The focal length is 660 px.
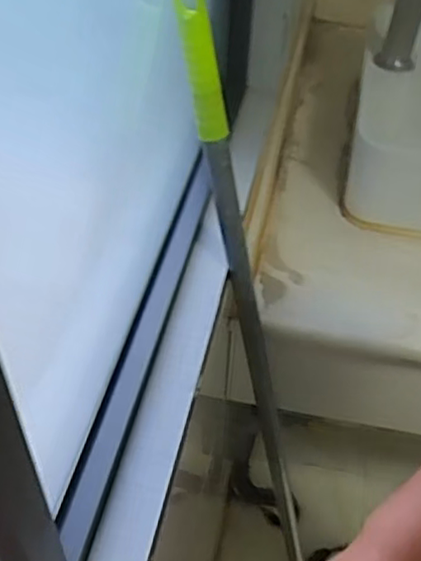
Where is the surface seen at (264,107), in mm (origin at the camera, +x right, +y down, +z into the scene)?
(86, -274, 1072)

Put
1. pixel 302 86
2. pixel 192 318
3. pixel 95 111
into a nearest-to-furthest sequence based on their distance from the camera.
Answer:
pixel 192 318, pixel 95 111, pixel 302 86

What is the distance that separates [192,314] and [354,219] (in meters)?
0.371

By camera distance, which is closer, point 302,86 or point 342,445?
point 302,86

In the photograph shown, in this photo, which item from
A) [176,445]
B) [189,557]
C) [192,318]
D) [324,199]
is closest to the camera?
[176,445]

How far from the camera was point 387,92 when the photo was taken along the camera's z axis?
104.3 centimetres

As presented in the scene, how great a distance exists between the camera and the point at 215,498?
145.3 centimetres

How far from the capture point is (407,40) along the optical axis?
41.64 inches

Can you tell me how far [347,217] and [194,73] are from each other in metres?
0.439

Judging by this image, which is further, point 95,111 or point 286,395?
point 286,395

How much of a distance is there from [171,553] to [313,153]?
34.05 inches

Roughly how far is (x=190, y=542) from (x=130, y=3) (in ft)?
3.685

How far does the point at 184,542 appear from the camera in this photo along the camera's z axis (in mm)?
1380

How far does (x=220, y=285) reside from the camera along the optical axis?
0.719 m

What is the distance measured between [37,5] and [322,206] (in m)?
0.540

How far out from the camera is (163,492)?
0.530 m

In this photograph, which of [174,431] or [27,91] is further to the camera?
[27,91]

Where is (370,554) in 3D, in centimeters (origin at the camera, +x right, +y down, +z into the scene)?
(11.4, 19.6, 45.8)

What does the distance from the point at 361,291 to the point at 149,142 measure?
1.081 feet

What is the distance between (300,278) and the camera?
33.89 inches

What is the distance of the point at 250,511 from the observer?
1488 millimetres

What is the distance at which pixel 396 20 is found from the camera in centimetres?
103.2

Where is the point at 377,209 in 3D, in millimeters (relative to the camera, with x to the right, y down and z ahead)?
(231, -96, 921)
